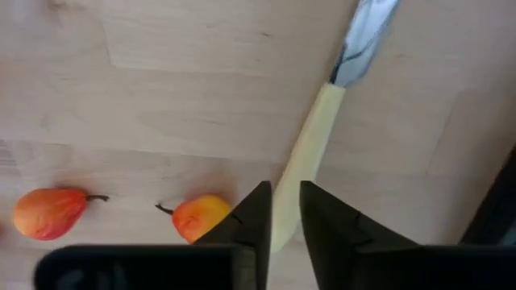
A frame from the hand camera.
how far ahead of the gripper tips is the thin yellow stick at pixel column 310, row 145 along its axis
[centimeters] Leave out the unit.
2.9
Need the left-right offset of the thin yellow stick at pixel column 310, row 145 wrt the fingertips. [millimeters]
right 16
